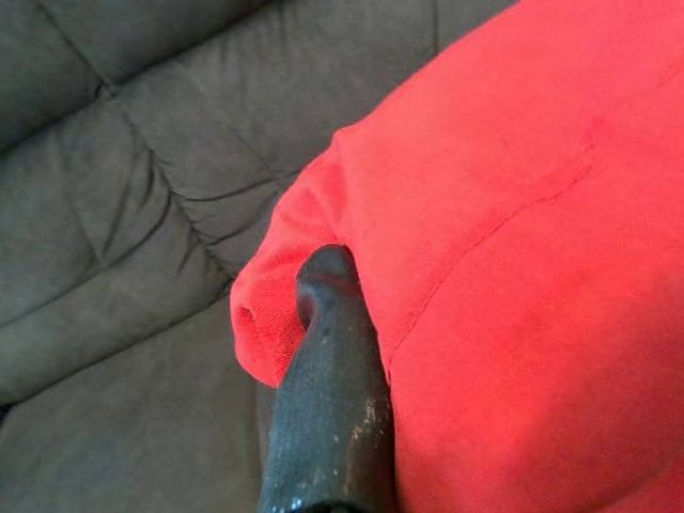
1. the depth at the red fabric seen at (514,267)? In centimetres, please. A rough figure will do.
6 cm
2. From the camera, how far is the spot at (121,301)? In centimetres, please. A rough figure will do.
63 cm
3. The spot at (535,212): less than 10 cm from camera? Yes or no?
yes
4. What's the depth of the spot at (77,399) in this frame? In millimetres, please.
624 mm
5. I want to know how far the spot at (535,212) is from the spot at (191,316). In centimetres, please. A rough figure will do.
66 cm
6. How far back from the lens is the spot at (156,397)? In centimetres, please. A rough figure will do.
56 cm
